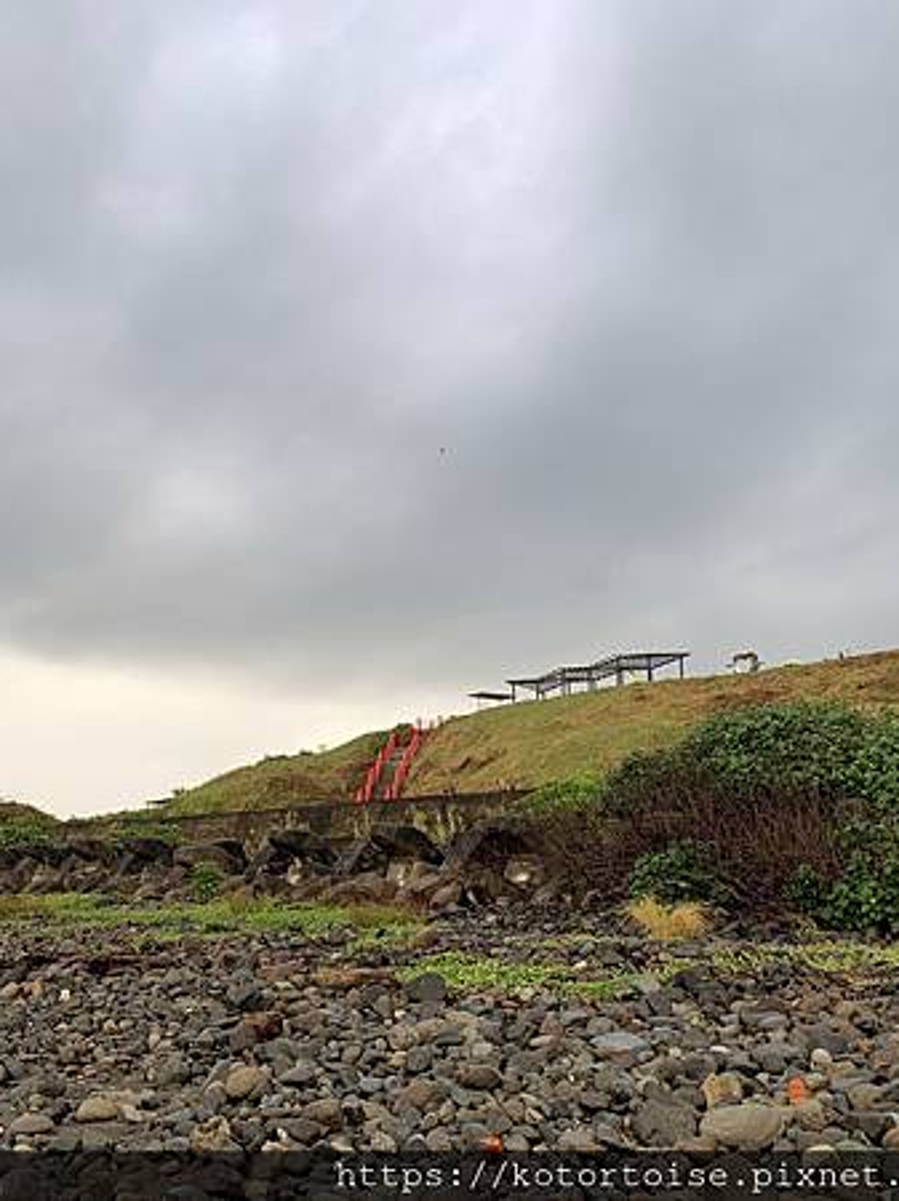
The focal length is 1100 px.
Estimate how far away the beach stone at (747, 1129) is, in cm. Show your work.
Endpoints: (700, 1123), (784, 1129)
Real span: about 26.7 cm
Apparent span = sqrt((784 - 700)^2 + (1129 - 1123)^2) = 84 px
Distance = focal length * real span / apparent span = 1100 * 26.7 / 84 = 349.6 cm
